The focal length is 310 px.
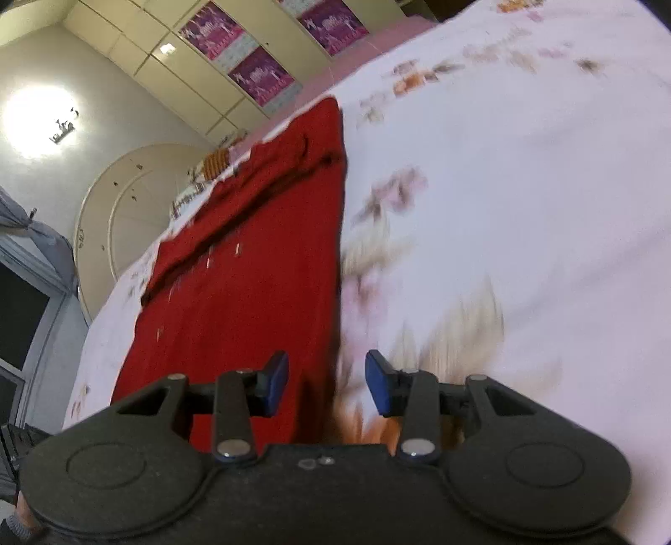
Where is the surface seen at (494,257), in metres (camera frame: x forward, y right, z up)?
(0.160, 0.091, 0.019)

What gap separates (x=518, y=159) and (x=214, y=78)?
2.801m

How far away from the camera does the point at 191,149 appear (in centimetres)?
224.6

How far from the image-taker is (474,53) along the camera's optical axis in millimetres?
270

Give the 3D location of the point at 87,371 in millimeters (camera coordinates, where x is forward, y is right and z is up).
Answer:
(665, -690, -228)

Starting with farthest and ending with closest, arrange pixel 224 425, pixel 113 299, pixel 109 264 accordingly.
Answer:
1. pixel 109 264
2. pixel 113 299
3. pixel 224 425

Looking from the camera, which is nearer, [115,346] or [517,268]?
[517,268]

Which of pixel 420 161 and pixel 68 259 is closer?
pixel 420 161

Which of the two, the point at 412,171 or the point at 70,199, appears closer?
the point at 412,171

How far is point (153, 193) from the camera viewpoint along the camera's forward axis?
5.843ft

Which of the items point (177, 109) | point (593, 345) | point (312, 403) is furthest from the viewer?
point (177, 109)

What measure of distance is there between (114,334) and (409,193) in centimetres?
74.4

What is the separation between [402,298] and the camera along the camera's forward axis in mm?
191

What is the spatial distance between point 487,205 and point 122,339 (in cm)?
69.8

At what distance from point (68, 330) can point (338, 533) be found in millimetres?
1673

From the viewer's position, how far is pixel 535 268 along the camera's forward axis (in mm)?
140

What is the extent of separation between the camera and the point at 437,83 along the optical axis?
0.287 meters

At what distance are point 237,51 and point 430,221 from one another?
8.835 feet

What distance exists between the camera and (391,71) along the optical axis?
38.6cm

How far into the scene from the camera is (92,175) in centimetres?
143.8

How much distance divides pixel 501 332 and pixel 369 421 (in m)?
0.084

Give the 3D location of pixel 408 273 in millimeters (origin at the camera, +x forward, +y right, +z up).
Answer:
(197, 49, 11)

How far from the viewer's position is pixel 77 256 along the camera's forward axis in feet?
3.925
